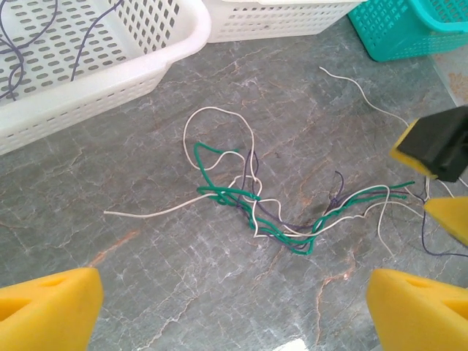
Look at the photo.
In this photo, the way the white basket @ (137, 42) must go, left or right, to reach the teal basket @ (397, 29) is right.
Gripper direction (vertical, image) to get closer to the teal basket @ (397, 29): up.
